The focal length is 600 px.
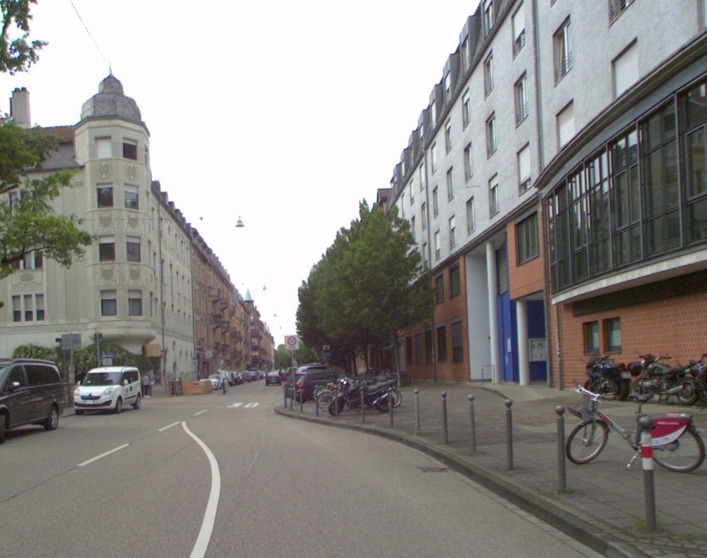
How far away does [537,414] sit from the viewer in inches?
593

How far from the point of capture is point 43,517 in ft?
19.2

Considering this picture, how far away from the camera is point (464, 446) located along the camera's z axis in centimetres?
1069

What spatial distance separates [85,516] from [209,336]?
224ft

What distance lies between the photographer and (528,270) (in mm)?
25550

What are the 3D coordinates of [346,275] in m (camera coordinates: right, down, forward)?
(-0.60, -0.11, 35.06)

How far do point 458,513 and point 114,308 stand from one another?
3686 centimetres

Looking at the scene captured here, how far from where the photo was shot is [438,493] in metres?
7.42

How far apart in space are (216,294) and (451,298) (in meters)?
47.4

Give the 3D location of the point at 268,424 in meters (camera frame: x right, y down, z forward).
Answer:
(-2.51, 4.17, 16.96)

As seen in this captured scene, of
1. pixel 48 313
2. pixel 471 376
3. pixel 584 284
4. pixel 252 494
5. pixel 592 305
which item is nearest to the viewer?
pixel 252 494

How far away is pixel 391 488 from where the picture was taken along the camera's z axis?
25.1 feet

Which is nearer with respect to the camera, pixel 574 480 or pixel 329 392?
pixel 574 480

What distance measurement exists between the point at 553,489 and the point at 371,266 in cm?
2659

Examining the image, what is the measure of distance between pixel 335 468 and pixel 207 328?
65079 millimetres

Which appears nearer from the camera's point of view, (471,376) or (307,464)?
(307,464)

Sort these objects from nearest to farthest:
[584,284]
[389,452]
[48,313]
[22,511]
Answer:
1. [22,511]
2. [389,452]
3. [584,284]
4. [48,313]

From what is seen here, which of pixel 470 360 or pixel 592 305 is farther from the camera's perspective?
pixel 470 360

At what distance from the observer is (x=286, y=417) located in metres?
19.8

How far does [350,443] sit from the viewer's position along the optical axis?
12298 mm

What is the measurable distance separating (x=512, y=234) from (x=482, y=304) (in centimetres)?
757

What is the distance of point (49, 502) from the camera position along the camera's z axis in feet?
21.5

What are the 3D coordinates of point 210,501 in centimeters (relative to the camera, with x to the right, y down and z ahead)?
(-172, 263, 678)
